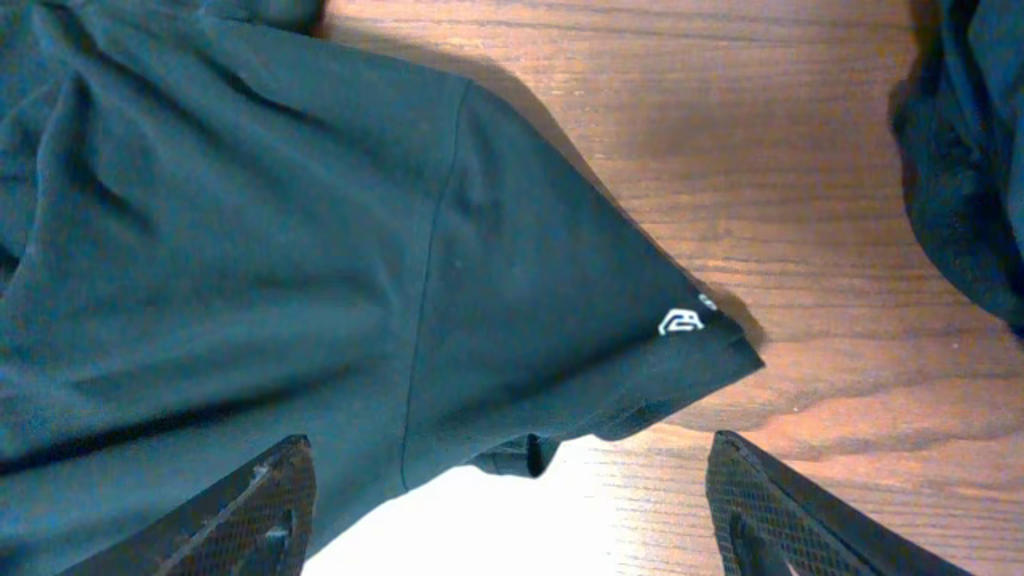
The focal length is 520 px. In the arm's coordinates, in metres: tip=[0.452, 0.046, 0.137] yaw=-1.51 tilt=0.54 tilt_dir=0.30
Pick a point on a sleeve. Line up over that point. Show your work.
Sleeve: at (578, 341)
Going straight down, the gripper lands at: (550, 392)
Offset right in the image ≈ 0.011 m
Offset up in the image ≈ 0.022 m
Image right, in the arm's axes = (cos(yaw), sin(yaw)) = (cos(-1.51), sin(-1.51)) = (0.061, -0.998)
Image up, in the arm's axes = (-sin(yaw), cos(yaw)) = (0.998, 0.061)
Move = offset right × image right + offset up × image up = 0.011 × (0.061, -0.998) + 0.022 × (0.998, 0.061) = (0.023, -0.010) m
New position = tip + move = (0.452, 0.046) + (0.023, -0.010) = (0.475, 0.036) m
Distance to move = √(0.023² + (-0.010)²) = 0.025 m
Lined up already (within 0.02 m)? 0.025 ≥ 0.02, so no
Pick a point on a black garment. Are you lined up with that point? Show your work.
Black garment: at (317, 258)
Going straight down, the gripper lands at: (550, 392)
Offset right in the image ≈ -0.116 m
Offset up in the image ≈ 0.062 m
Image right, in the arm's axes = (cos(yaw), sin(yaw)) = (cos(-1.51), sin(-1.51)) = (0.061, -0.998)
Image up, in the arm's axes = (-sin(yaw), cos(yaw)) = (0.998, 0.061)
Move = offset right × image right + offset up × image up = -0.116 × (0.061, -0.998) + 0.062 × (0.998, 0.061) = (0.055, 0.120) m
New position = tip + move = (0.452, 0.046) + (0.055, 0.120) = (0.507, 0.166) m
Distance to move = √(0.055² + 0.120²) = 0.132 m
Lined up (within 0.02 m)? 0.132 ≥ 0.02, so no
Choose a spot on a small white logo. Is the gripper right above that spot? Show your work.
Small white logo: at (680, 320)
Going straight down, the gripper lands at: (550, 392)
Offset right in the image ≈ 0.056 m
Offset up in the image ≈ 0.032 m
Image right, in the arm's axes = (cos(yaw), sin(yaw)) = (cos(-1.51), sin(-1.51)) = (0.061, -0.998)
Image up, in the arm's axes = (-sin(yaw), cos(yaw)) = (0.998, 0.061)
Move = offset right × image right + offset up × image up = 0.056 × (0.061, -0.998) + 0.032 × (0.998, 0.061) = (0.035, -0.054) m
New position = tip + move = (0.452, 0.046) + (0.035, -0.054) = (0.487, -0.008) m
Distance to move = √(0.035² + (-0.054)²) = 0.064 m
Lined up (within 0.02 m)? 0.064 ≥ 0.02, so no
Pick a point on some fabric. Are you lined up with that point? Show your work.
Fabric: at (962, 112)
Going straight down, the gripper lands at: (550, 392)
Offset right in the image ≈ 0.154 m
Offset up in the image ≈ 0.109 m
Image right, in the arm's axes = (cos(yaw), sin(yaw)) = (cos(-1.51), sin(-1.51)) = (0.061, -0.998)
Image up, in the arm's axes = (-sin(yaw), cos(yaw)) = (0.998, 0.061)
Move = offset right × image right + offset up × image up = 0.154 × (0.061, -0.998) + 0.109 × (0.998, 0.061) = (0.118, -0.147) m
New position = tip + move = (0.452, 0.046) + (0.118, -0.147) = (0.570, -0.101) m
Distance to move = √(0.118² + (-0.147)²) = 0.189 m
Lined up (within 0.02 m)? 0.189 ≥ 0.02, so no
